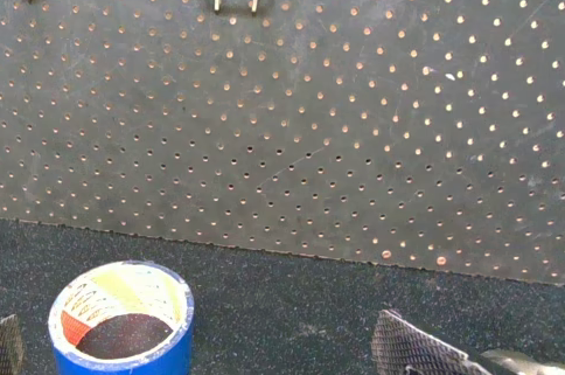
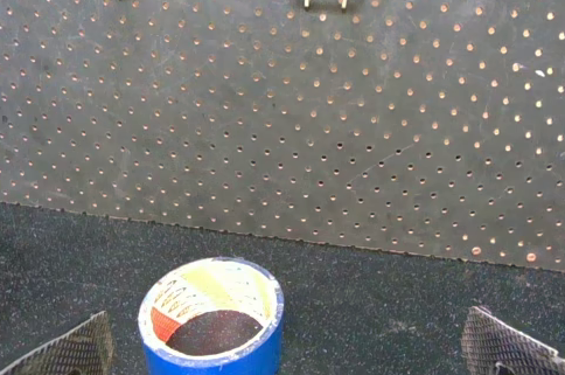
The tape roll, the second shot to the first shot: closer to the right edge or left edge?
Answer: left edge
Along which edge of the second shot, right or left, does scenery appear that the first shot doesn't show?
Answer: left
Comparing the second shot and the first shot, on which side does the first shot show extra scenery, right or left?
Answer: right
